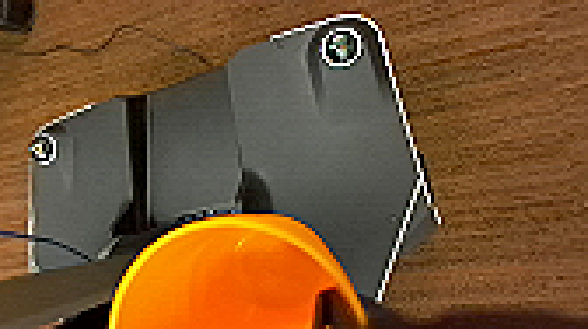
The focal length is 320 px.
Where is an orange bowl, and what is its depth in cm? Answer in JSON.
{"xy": [232, 274], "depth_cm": 16.1}
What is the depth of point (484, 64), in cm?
47.8
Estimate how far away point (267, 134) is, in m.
0.449
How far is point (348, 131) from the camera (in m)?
0.417
